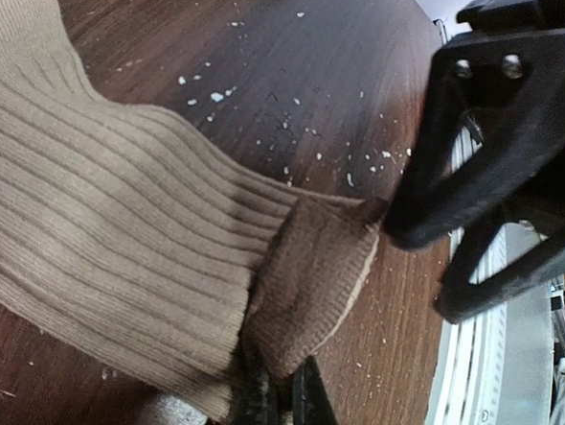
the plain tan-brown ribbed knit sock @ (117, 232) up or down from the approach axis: Up.
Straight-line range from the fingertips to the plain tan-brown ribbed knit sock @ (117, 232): 6.5 centimeters.
